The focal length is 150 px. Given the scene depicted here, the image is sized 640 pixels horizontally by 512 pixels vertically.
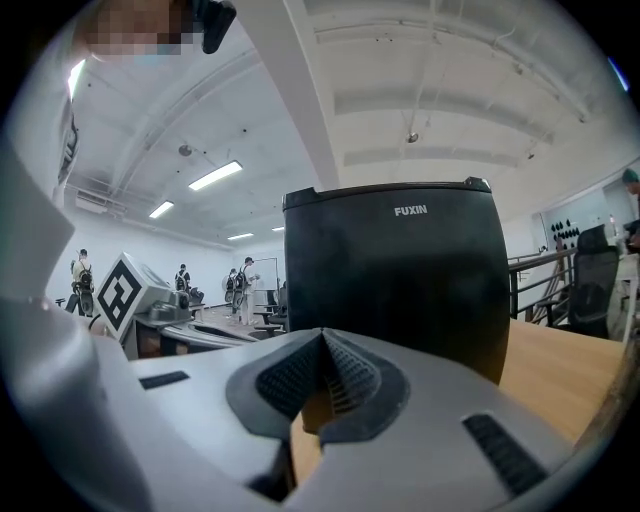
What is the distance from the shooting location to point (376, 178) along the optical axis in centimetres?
410.5

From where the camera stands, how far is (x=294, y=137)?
8.736 feet

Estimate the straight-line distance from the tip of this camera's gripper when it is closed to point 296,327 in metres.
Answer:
0.141

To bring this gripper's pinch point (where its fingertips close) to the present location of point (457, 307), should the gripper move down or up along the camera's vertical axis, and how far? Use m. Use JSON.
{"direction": "down", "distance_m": 0.027}

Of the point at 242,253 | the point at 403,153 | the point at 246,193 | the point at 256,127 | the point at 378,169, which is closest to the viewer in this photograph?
the point at 256,127

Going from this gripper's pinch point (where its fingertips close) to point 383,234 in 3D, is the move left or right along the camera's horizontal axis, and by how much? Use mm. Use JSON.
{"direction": "right", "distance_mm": 99}

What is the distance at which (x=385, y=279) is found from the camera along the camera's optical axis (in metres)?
0.207

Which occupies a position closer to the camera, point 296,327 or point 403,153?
point 296,327

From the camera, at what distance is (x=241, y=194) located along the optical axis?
14.473 feet

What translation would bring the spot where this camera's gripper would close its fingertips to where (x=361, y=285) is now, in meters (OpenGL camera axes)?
(0.064, 0.009, -0.107)

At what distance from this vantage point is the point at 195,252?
5.558m

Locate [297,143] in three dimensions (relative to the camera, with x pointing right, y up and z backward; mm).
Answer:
(-545, 2454, -2846)

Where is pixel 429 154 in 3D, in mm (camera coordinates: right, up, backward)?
(2785, 2630, -3005)

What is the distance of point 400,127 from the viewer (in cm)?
236.8

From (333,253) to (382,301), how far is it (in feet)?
0.333

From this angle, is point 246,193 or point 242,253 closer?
point 246,193

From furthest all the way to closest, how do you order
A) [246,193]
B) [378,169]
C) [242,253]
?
[242,253], [246,193], [378,169]

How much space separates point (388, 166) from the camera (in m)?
3.557

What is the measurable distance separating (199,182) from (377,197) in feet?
10.982

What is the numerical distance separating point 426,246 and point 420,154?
14.826ft

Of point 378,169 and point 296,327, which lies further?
point 378,169

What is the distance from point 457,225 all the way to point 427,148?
4.620 metres

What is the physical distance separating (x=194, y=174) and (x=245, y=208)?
8.030 feet

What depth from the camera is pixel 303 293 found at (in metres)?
0.233

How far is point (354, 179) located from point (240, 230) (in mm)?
5624

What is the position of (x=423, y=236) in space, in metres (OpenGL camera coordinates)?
(0.153, 0.029, -0.204)

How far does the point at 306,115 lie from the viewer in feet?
2.781
